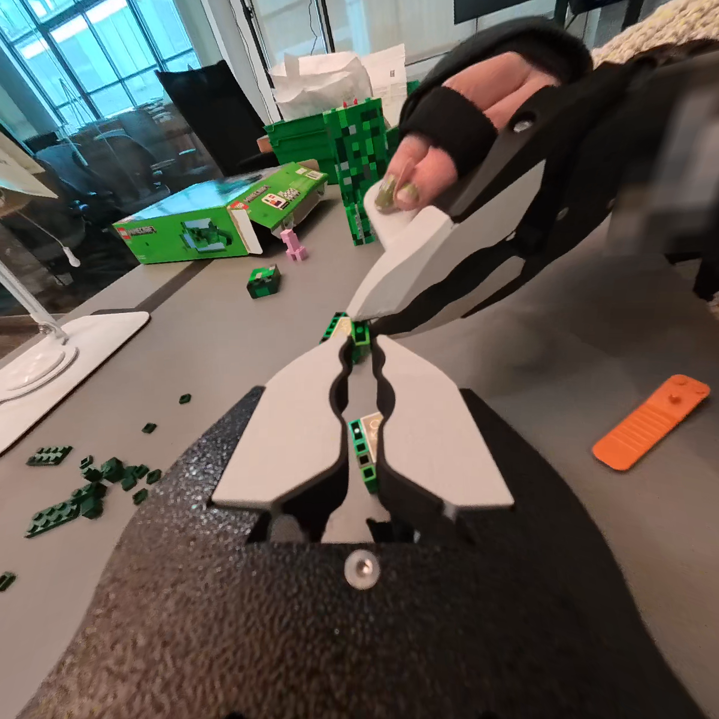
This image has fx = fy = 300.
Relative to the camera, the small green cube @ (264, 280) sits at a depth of 36.6 cm.
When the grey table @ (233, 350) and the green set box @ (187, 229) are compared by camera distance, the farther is the green set box.
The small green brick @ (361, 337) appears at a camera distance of 13.9 cm.
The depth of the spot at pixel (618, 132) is 11.2 cm.
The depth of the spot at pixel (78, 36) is 368.8 cm.
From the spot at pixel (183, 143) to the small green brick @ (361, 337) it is 452.9 cm.
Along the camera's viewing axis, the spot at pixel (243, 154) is 131.8 cm out.
